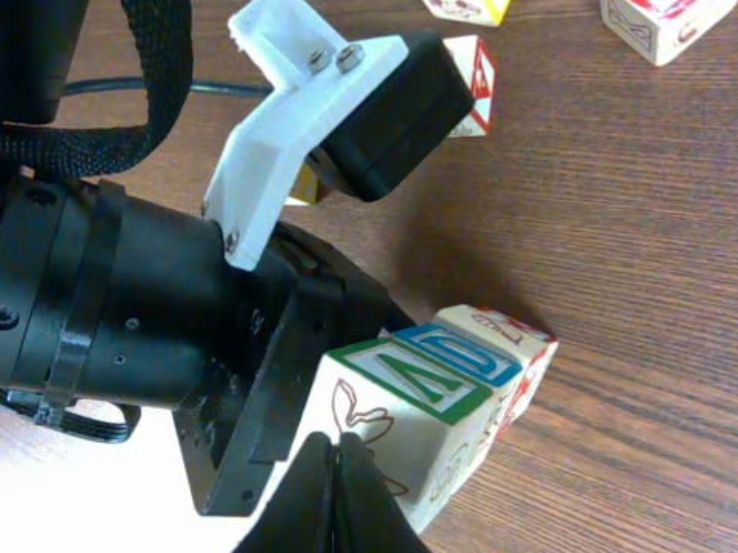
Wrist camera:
Q: Does the blue-topped cube located at x=469, y=352 lie farther from the camera than the green-topped cube located at x=414, y=374?
A: yes
Q: The red-marked cube located at x=531, y=357 and the spot at pixel x=197, y=96: how much farther off is the second one? Answer in a sentence.
A: The gap is 0.146 metres.
Q: When you look at this picture and think about how far things are from the camera, which would you say is nearer, the spot at pixel x=491, y=420 or the small pale wooden letter cubes located at x=431, y=406? Answer in a sentence.
A: Pretty sure it's the small pale wooden letter cubes located at x=431, y=406.
Q: What's the length of the vector from the red-marked cube located at x=531, y=357 to the green-topped cube located at x=414, y=374? Tell me briefly.
A: Close to 0.053 metres.
Q: Are the camera and the spot at pixel x=132, y=151 more than 0.2 metres apart?
A: no
Q: From this vantage point, how far off is the spot at pixel x=575, y=395? Tell me briefly.
A: Depth: 0.191 metres.
